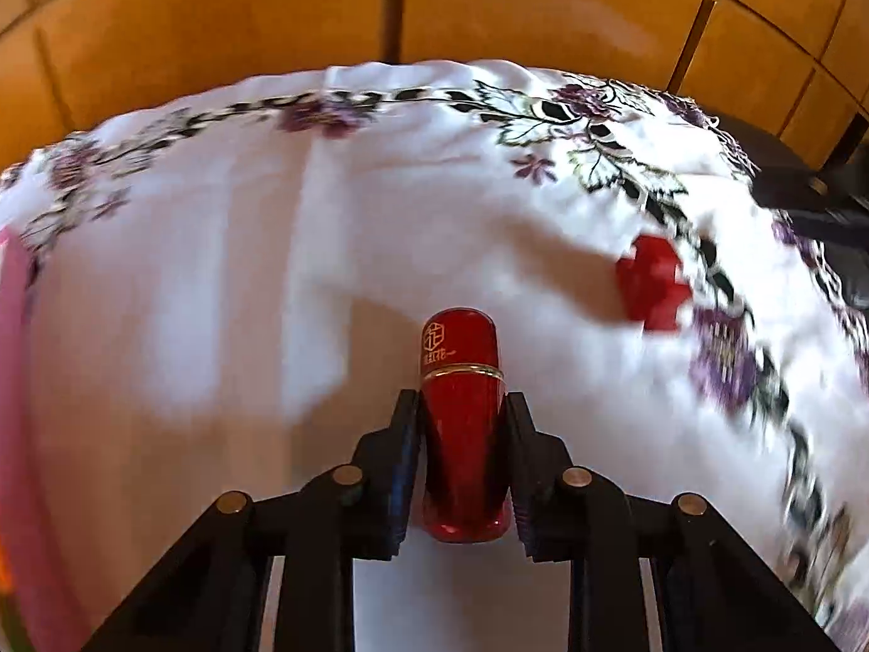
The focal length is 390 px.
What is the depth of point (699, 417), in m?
0.14
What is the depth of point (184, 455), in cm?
10.0
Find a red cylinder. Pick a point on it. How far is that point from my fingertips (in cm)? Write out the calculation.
Where the fingertips would meet: pixel (459, 401), depth ≈ 13.1 cm
Red cylinder: pixel (463, 428), depth ≈ 10.2 cm
Ahead = object depth − fingertip depth = 10.2 − 13.1 = -2.9 cm
Right of the fingertips ≈ 0.1 cm
Down from the fingertips ≈ 0.0 cm
Total distance = √(ahead² + right² + down²) = √((-2.9)² + 0.1² + 0.0²) = 2.9 cm
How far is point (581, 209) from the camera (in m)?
0.21
